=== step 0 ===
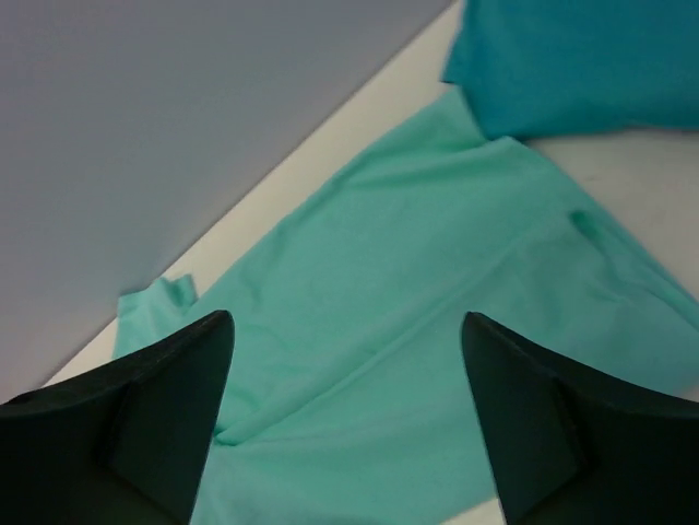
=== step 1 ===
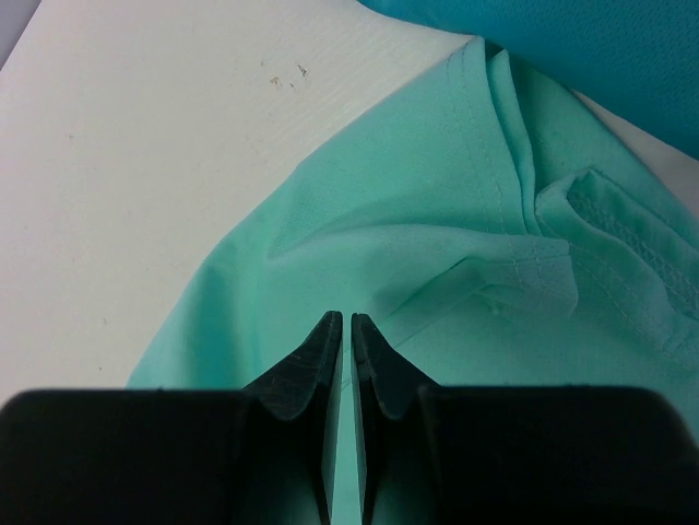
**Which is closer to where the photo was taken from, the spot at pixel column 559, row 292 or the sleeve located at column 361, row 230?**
Should be the spot at pixel column 559, row 292.

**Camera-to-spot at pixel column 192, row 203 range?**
Roughly 24.3 cm.

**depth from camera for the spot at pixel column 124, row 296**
I'd estimate 28.6 cm.

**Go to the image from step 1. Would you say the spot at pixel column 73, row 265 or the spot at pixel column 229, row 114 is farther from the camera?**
The spot at pixel column 73, row 265 is further.

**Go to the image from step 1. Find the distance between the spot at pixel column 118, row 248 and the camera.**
Looks like 28.2 cm.

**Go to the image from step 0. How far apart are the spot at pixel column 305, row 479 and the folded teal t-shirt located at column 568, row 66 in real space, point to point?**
Roughly 36.9 cm.

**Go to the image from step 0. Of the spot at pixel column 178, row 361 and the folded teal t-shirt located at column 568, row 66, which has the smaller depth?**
The spot at pixel column 178, row 361, I think.

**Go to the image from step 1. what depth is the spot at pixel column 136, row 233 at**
I'd say 27.1 cm.

